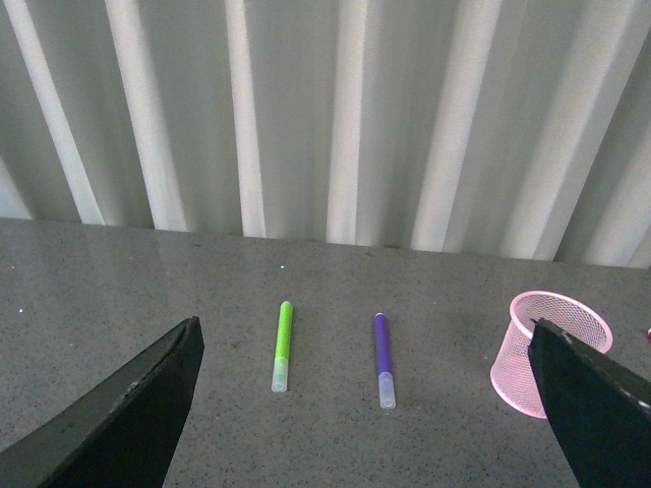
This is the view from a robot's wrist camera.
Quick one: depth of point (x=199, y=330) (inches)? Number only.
3.9
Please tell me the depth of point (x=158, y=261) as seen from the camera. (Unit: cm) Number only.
62.7
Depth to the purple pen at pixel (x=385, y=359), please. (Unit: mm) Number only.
459
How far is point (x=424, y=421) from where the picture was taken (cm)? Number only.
40.2
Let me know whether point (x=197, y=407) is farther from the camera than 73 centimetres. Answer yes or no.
no
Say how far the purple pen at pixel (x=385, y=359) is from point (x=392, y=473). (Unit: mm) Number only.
128
